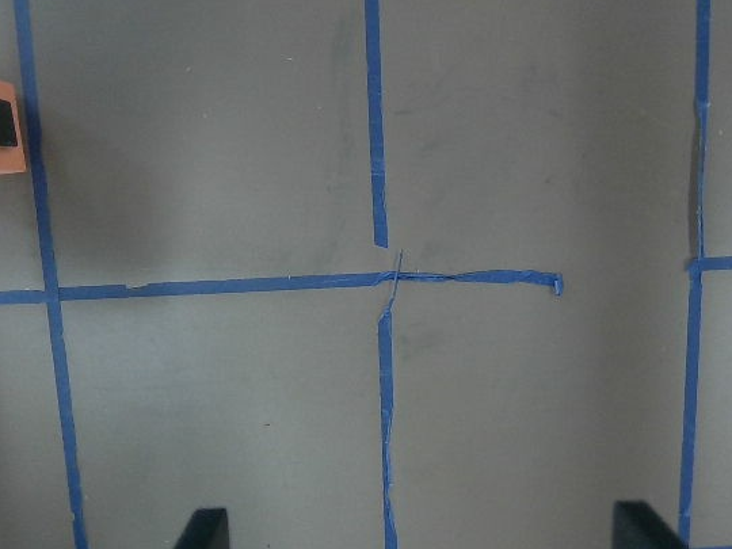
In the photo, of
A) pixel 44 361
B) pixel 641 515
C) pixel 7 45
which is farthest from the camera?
pixel 44 361

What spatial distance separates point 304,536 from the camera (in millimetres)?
496

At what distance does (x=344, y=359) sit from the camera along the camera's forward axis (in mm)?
479

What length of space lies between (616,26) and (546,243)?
0.16 metres

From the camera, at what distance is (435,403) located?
0.48 metres

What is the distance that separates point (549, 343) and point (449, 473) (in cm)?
12.9

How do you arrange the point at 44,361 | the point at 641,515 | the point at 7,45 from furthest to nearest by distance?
the point at 44,361, the point at 7,45, the point at 641,515

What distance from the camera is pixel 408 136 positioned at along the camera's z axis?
459 mm

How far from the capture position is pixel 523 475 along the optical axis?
494mm

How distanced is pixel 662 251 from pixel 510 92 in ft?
0.54

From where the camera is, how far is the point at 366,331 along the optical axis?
47.6 centimetres

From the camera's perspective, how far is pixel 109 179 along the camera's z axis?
45.7 centimetres

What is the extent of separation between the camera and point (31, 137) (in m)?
0.45

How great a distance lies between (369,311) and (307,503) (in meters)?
0.16

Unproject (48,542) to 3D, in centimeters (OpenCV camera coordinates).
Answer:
(-25.1, 21.2, 49.1)

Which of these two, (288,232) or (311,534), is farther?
(311,534)

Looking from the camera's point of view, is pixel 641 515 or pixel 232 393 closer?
pixel 641 515

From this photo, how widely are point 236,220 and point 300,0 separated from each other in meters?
0.16

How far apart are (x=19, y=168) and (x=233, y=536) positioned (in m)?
0.31

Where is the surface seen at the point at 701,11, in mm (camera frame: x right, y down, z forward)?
(240, -188, 453)

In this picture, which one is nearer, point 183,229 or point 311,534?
point 183,229

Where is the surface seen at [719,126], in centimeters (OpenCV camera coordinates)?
(26.0, -10.9, 46.3)

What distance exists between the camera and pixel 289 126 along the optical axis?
45.6 cm
